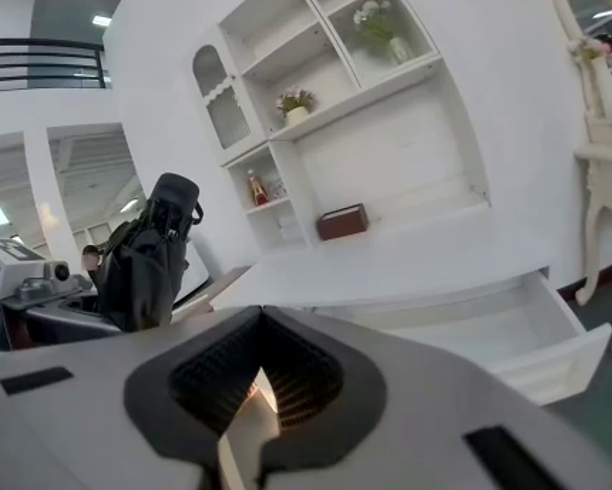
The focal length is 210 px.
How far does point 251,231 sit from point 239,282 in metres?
0.269

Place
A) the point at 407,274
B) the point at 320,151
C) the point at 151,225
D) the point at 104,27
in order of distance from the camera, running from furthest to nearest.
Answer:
1. the point at 104,27
2. the point at 320,151
3. the point at 407,274
4. the point at 151,225

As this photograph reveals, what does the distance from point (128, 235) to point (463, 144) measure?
1.003 metres

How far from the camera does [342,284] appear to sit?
0.632 m

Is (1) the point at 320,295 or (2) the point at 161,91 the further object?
(2) the point at 161,91

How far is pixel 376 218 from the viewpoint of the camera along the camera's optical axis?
100.9cm

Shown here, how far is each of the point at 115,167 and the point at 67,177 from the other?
2.608 feet

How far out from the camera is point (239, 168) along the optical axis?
980 millimetres

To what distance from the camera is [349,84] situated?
0.790 metres

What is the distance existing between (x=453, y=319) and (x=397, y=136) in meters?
0.724

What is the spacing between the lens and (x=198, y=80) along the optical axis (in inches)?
30.13

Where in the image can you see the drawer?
(550, 349)

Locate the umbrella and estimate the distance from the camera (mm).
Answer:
[150,249], 130 mm

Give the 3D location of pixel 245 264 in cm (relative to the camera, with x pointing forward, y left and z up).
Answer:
(141.9, 40.2, -13.7)

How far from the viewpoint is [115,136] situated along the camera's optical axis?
1.677 meters

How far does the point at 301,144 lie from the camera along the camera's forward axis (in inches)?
38.79

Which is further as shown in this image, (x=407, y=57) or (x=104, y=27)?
(x=104, y=27)

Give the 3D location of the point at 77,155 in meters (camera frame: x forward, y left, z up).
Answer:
(1.570, 2.772, 0.973)

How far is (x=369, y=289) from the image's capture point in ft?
1.843
